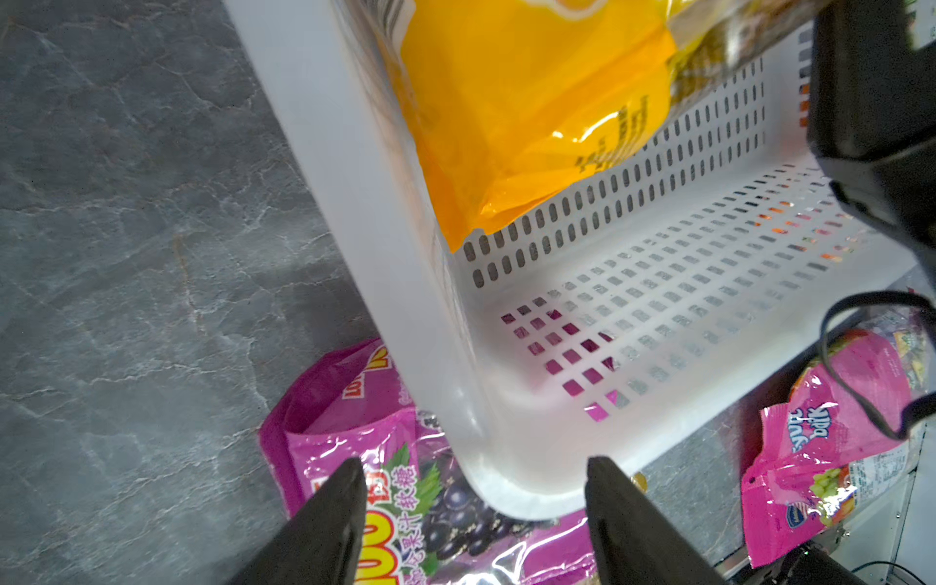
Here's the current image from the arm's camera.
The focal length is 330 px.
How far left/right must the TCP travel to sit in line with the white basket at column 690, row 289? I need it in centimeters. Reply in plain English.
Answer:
I need to move sideways to line up with the white basket at column 690, row 289, and the move is 10.7 cm to the right.
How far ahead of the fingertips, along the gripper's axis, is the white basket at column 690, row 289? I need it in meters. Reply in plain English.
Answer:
For the fingertips to be even with the white basket at column 690, row 289, the arm must advance 0.081 m.
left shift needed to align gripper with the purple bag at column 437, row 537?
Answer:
yes
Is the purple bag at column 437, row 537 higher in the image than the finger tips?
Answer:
No.
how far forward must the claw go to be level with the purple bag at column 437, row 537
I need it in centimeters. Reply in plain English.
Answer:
The remaining forward travel before the fingers are even with the purple bag at column 437, row 537 is 2.3 cm.
